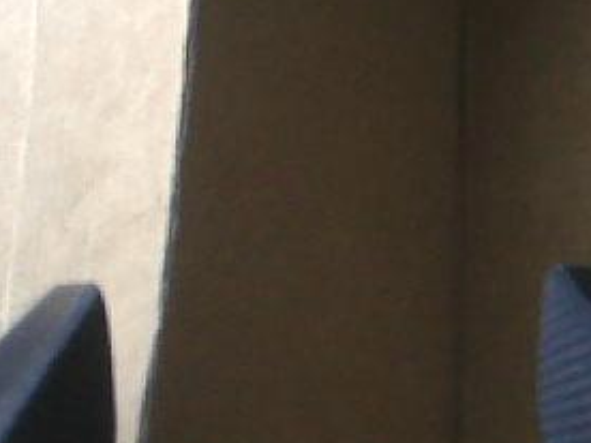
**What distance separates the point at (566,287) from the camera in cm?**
Roughly 11.1 cm.

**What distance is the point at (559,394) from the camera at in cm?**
I'd estimate 11.2 cm.

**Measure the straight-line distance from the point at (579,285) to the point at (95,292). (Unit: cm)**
The distance is about 5.1 cm.

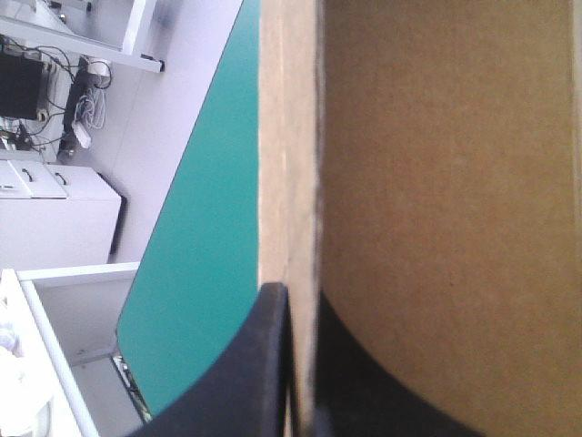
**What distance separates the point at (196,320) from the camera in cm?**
Roughly 47.0 cm.

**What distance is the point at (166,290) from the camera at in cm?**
I'd estimate 51.1 cm.

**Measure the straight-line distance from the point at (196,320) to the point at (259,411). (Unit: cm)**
The distance is about 42.8 cm.

